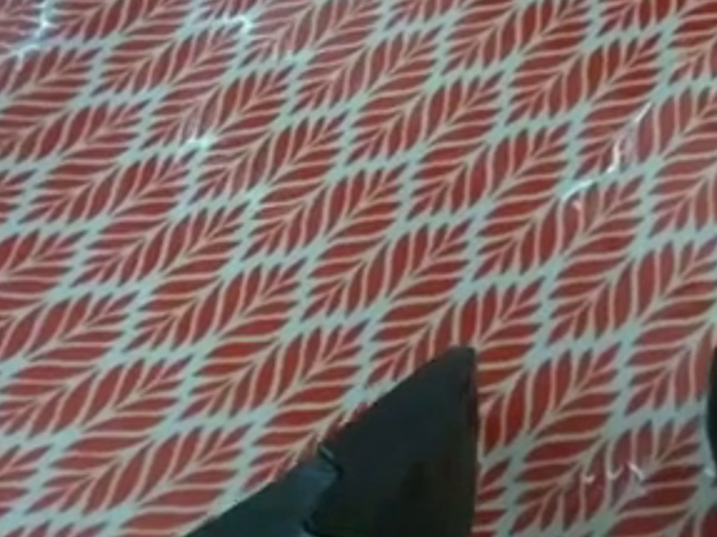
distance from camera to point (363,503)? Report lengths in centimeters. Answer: 6.6 cm
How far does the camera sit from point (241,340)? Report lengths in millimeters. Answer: 139 mm
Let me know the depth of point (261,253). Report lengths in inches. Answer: 5.7 in
